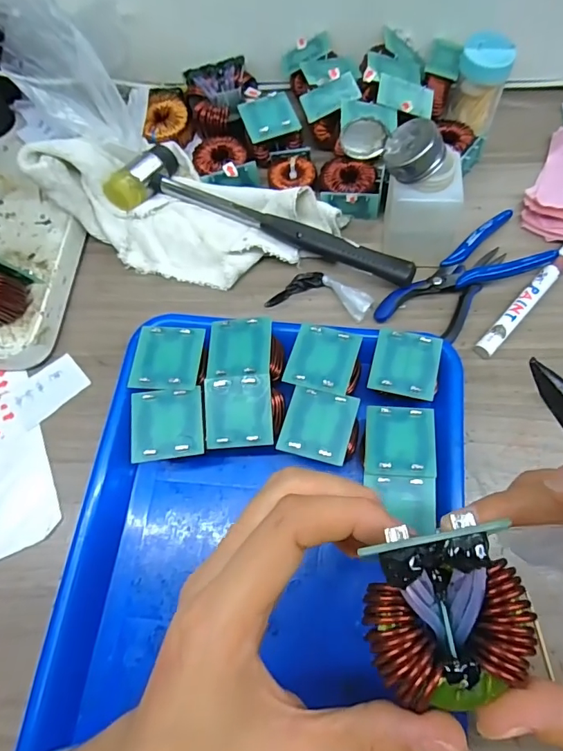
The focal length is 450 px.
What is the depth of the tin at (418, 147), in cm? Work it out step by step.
Edges: (414, 118), (414, 183)
Physical size ≈ 4.5 cm
Size in the image = 183 - 118 = 65 px
Depth = focal length · physical size / size in the image = 450 · 4.5 / 65 = 31.2 cm
